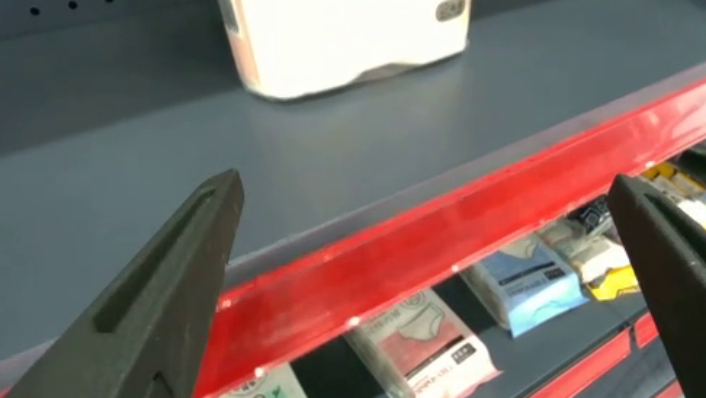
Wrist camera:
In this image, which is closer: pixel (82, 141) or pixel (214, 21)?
Pixel (82, 141)
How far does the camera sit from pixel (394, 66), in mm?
Approximately 306mm
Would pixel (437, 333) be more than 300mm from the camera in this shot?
Yep
